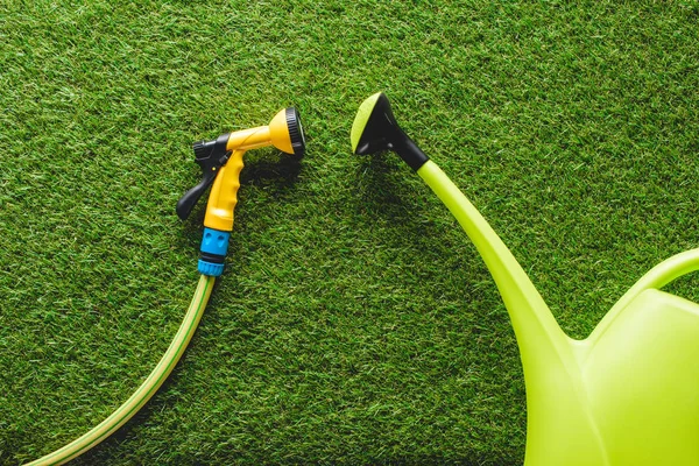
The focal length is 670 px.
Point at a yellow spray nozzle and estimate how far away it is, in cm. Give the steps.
Position in the image: (228, 179)
Edge pixels: (199, 270), (282, 108)
Apparent size = √((282 - 199)² + (270 - 108)²) = 182 px
Actual size ≈ 19.7 cm
Depth = focal length × actual size / apparent size = 670 × 19.7 / 182 = 72.5 cm
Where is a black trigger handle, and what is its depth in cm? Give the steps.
Position in the image: (209, 171)
Edge pixels: (181, 218), (223, 134)
Apparent size = √((223 - 181)² + (218 - 134)²) = 94 px
Actual size ≈ 10.2 cm
Depth = focal length × actual size / apparent size = 670 × 10.2 / 94 = 72.7 cm
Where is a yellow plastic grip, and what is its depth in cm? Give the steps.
Position in the image: (224, 195)
Edge pixels: (214, 228), (237, 150)
Apparent size = √((237 - 214)² + (228 - 150)²) = 81 px
Actual size ≈ 8.8 cm
Depth = focal length × actual size / apparent size = 670 × 8.8 / 81 = 72.8 cm
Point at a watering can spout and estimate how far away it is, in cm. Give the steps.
Position in the image: (506, 277)
Edge pixels: (429, 161), (559, 361)
Apparent size = √((559 - 429)² + (361 - 161)²) = 239 px
Actual size ≈ 24.5 cm
Depth = focal length × actual size / apparent size = 670 × 24.5 / 239 = 68.7 cm
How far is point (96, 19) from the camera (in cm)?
77.6
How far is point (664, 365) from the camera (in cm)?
62.3
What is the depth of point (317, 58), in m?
0.776
